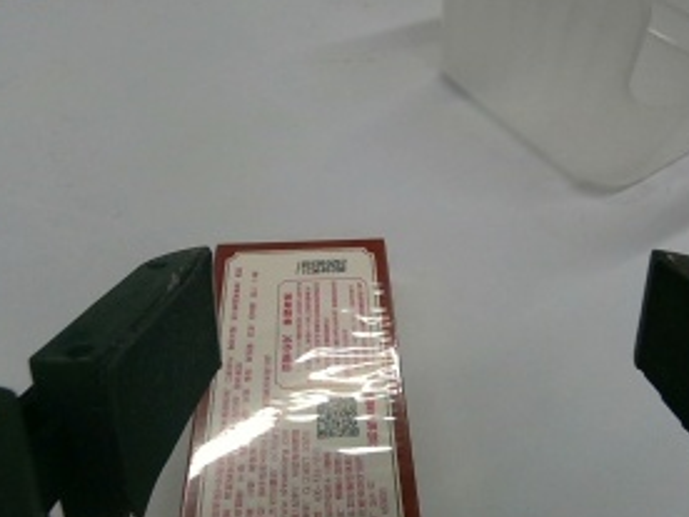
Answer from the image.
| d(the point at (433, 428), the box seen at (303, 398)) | 4.6 cm |
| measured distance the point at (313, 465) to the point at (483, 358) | 7.6 cm |
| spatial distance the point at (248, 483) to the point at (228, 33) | 27.6 cm |
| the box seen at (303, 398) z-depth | 15.4 cm |
